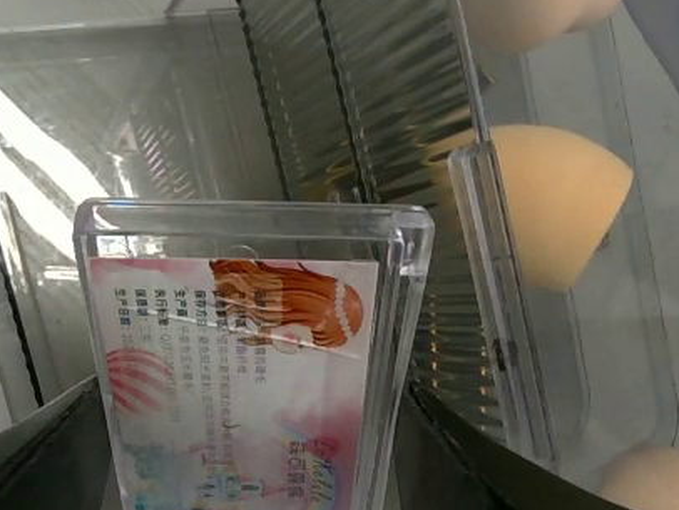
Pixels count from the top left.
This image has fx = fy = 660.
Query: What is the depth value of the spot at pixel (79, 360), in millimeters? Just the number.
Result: 243
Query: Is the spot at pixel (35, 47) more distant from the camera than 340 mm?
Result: no
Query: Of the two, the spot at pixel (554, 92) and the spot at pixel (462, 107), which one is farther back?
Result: spot at pixel (554, 92)
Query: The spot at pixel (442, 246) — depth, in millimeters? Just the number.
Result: 154
